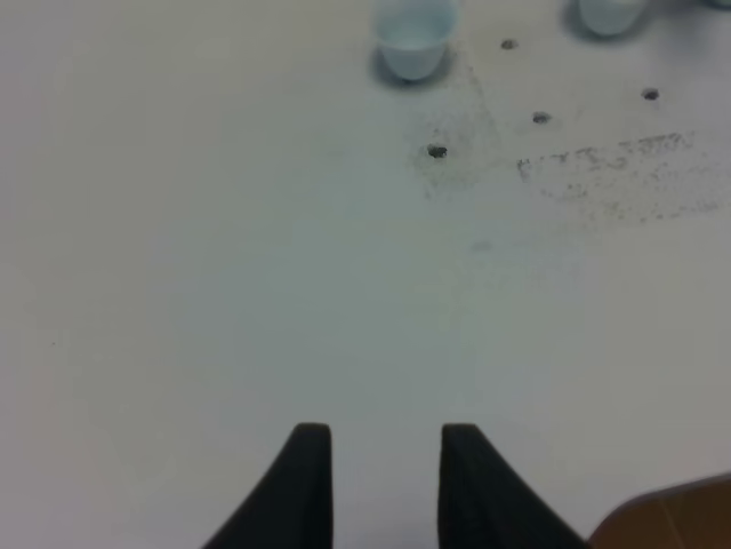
Query: Tell me the distance from the viewpoint to the surface at column 276, row 326.
(A) 14 inches
(B) 25 inches
Result: A
Query: Tell me the distance from the viewpoint to the surface at column 284, row 327.
(A) 4 inches
(B) 7 inches
(C) 26 inches
(D) 14 inches
Result: D
Query: Tell me the distance from the viewpoint to the surface at column 416, row 498.
(A) 1 inch
(B) 6 inches
(C) 3 inches
(D) 12 inches
Result: D
Query: Tell me the distance from the viewpoint to the surface at column 30, row 103.
(A) 18 inches
(B) 27 inches
(C) 12 inches
Result: A
Query: Tell me the distance from the viewpoint to the surface at column 292, row 160.
(A) 7 inches
(B) 76 inches
(C) 35 inches
(D) 16 inches
Result: D
Query: Tell me the distance from the viewpoint to the surface at column 48, row 509.
(A) 6 inches
(B) 12 inches
(C) 48 inches
(D) 24 inches
Result: B
Query: Can you estimate how far the surface at column 162, row 337 is from the surface at column 276, row 326?
(A) 5 inches
(B) 2 inches
(C) 1 inch
(D) 10 inches
Result: B
